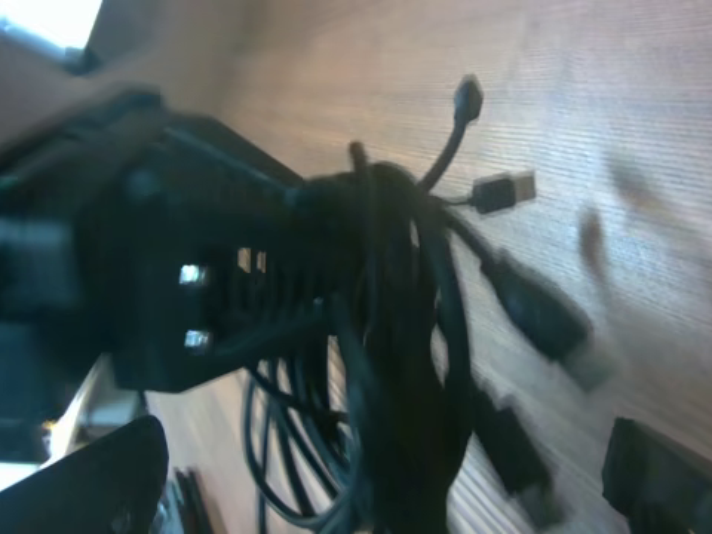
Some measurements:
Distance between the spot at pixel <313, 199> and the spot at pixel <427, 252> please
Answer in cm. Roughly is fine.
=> About 3cm.
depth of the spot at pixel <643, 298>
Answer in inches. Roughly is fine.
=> About 7in.
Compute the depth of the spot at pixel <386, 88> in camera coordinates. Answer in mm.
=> About 367mm.
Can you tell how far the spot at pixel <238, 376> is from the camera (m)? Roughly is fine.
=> About 0.47m.
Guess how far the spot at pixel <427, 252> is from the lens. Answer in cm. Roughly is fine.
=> About 13cm.
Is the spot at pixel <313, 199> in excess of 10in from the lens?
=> Nope.
